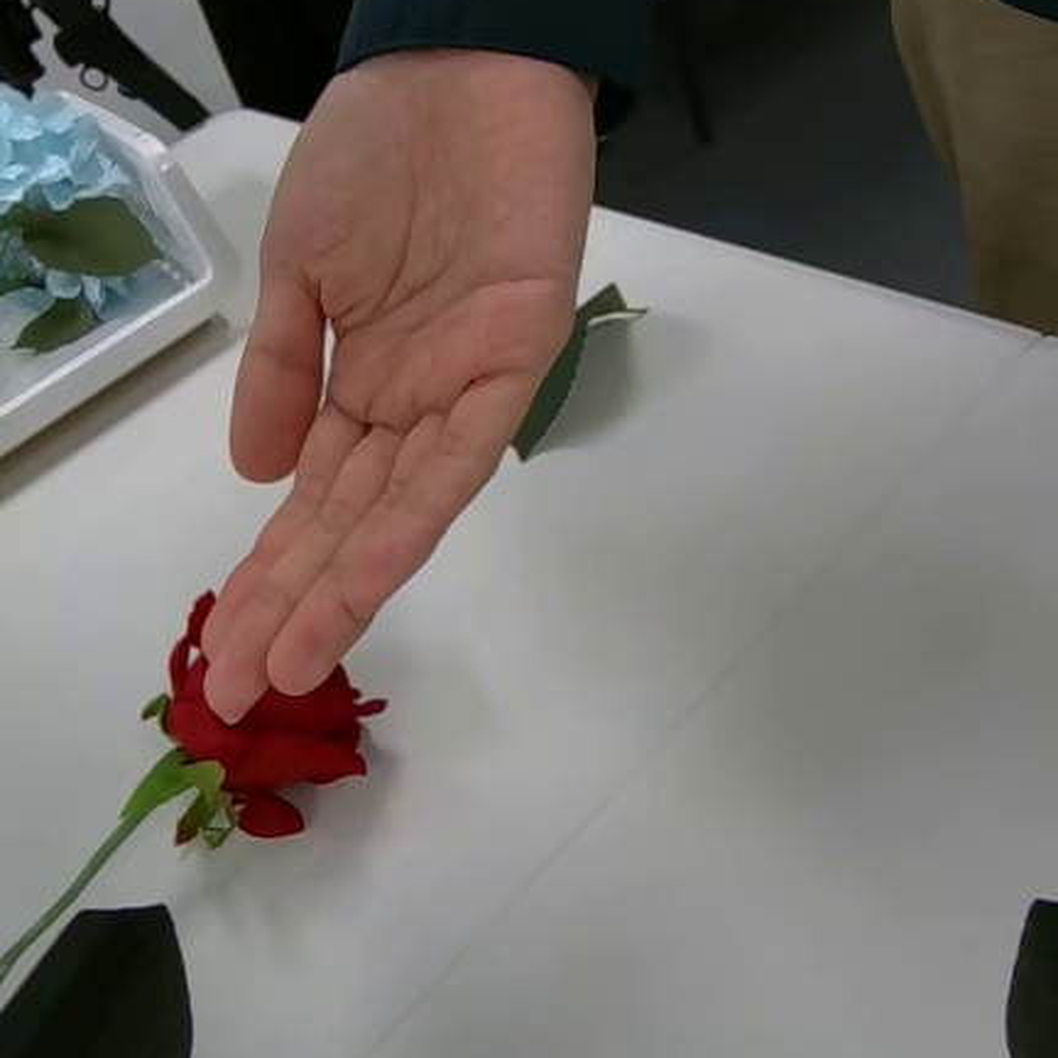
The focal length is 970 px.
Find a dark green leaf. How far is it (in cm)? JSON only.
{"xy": [104, 236], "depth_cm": 64.2}
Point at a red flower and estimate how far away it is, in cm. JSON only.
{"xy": [319, 735], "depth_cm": 33.5}
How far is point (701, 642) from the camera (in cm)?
35.6
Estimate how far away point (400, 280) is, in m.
0.235
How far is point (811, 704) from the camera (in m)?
0.325
